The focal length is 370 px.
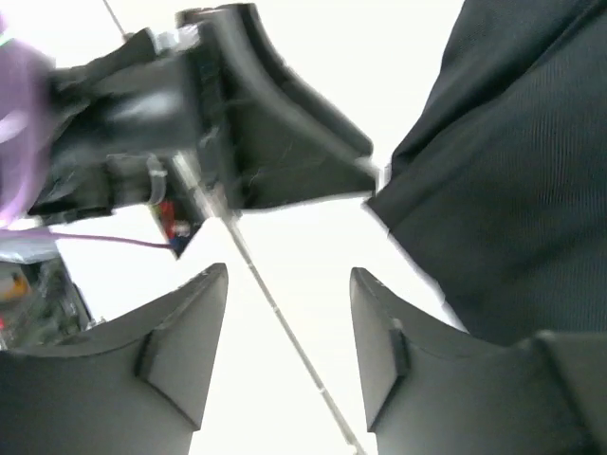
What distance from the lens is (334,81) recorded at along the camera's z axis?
0.28 m

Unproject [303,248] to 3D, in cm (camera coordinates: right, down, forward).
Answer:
(0.0, 1.4, 33.9)

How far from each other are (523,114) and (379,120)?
114 mm

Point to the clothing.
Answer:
(517, 190)

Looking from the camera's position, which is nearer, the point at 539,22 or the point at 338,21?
the point at 539,22

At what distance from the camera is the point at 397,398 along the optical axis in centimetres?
7.8

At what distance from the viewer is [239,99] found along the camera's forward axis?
19.5cm

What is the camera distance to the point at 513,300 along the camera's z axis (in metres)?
0.19

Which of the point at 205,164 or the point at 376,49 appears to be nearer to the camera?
the point at 205,164

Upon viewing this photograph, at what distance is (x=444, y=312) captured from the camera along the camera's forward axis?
10.13 inches

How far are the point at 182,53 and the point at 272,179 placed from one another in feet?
0.27

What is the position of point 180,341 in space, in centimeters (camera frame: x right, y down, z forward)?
(-3.1, 2.8, 9.5)

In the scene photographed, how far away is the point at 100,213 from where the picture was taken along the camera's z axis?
0.39m

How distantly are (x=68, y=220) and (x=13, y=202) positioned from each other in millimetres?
166

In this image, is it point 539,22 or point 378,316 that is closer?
point 378,316

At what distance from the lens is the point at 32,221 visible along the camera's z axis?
0.35 m

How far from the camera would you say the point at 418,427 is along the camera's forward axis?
0.231 feet
